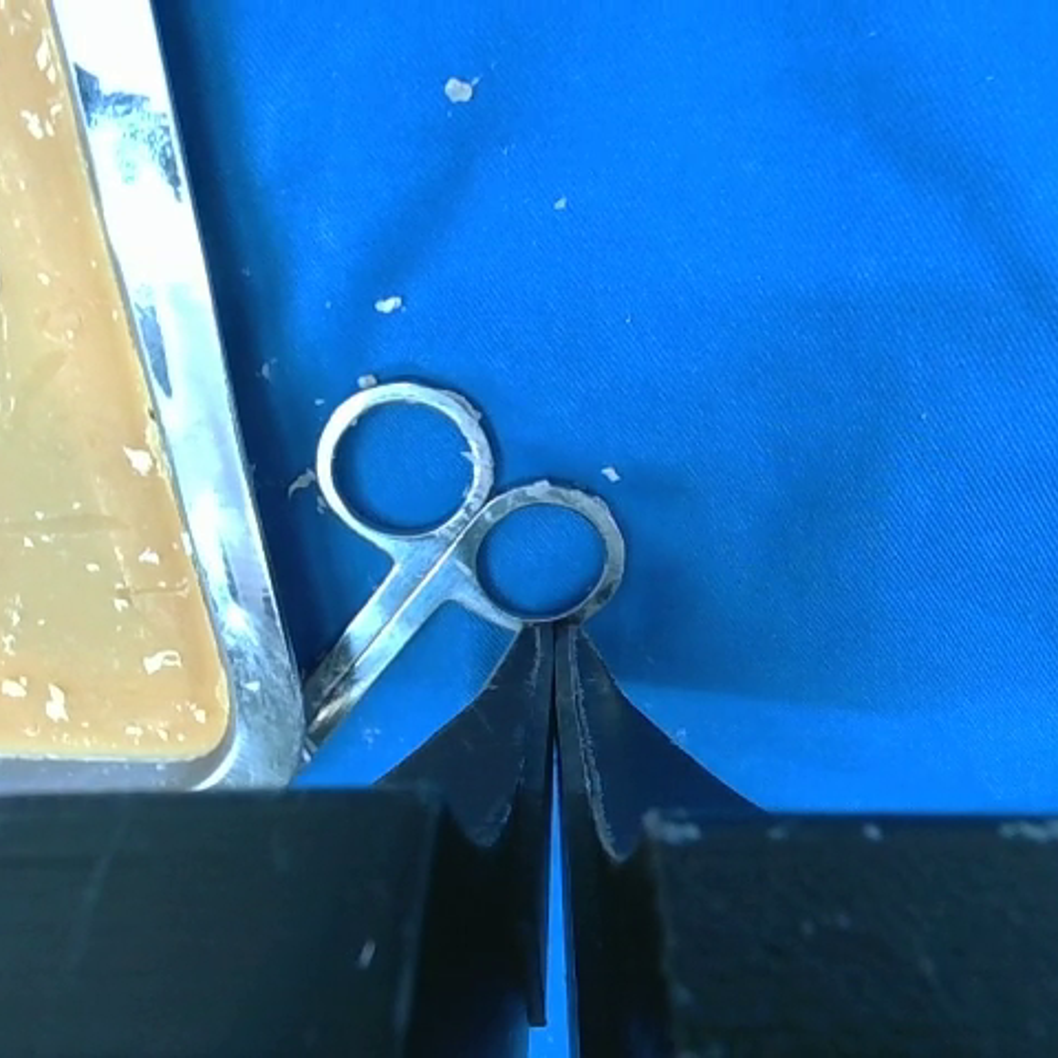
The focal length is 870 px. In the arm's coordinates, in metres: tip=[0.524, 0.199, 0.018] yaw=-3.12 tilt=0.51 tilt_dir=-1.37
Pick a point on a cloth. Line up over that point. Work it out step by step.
Cloth: pixel (869, 276)
Going straight down, the gripper lands at: (553, 647)
Error right in the picture: about 0.043 m
Error up in the picture: about 0.062 m
Picture right, in the arm's axes = (cos(yaw), sin(yaw)) = (cos(-3.12), sin(-3.12)) = (-1.000, -0.022)
Picture up, in the arm's axes = (-sin(yaw), cos(yaw)) = (0.022, -1.000)
Move = error right * picture right + error up * picture up = 0.043 * (-1.000, -0.022) + 0.062 * (0.022, -1.000) = (-0.042, -0.063) m
New position = tip + move = (0.524, 0.199) + (-0.042, -0.063) = (0.482, 0.136) m
Length of the move = sqrt((-0.042)^2 + (-0.063)^2) = 0.076 m
Lined up already (within 0.02 m)? 0.076 >= 0.02, so no
